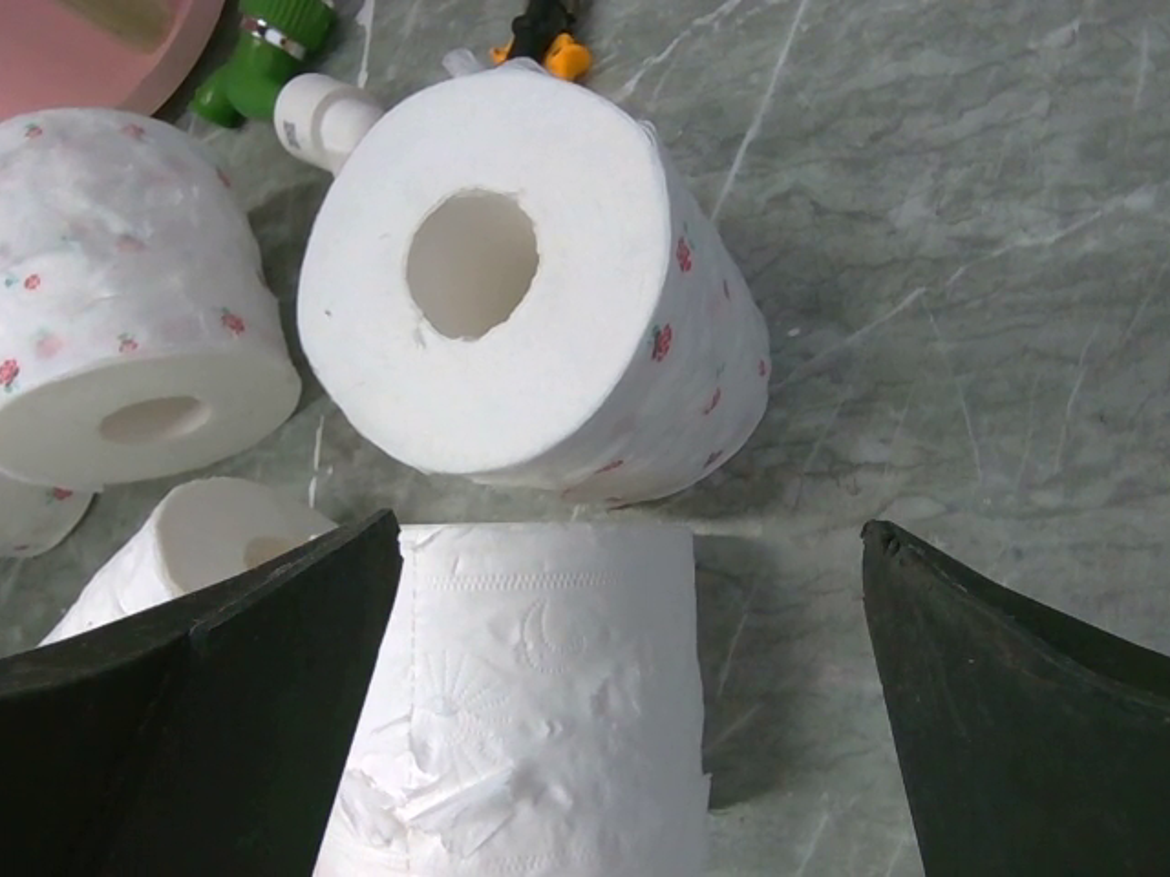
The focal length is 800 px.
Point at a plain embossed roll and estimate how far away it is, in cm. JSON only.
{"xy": [523, 775], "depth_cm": 19.1}
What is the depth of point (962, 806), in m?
0.099
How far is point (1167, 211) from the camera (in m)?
0.254
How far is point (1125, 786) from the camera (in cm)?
6.5
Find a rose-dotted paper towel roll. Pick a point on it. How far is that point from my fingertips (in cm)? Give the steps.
Where the fingertips would meet: at (623, 534), depth ≈ 14.9 cm
Rose-dotted paper towel roll: at (125, 360), depth ≈ 27.4 cm
Forward = object depth - fingertip depth = 27.4 - 14.9 = 12.5 cm
Right of the fingertips ≈ -17.9 cm
Down from the fingertips ≈ -4.4 cm
Total distance = sqrt(forward^2 + right^2 + down^2) = sqrt(12.5^2 + (-17.9)^2 + (-4.4)^2) = 22.3 cm
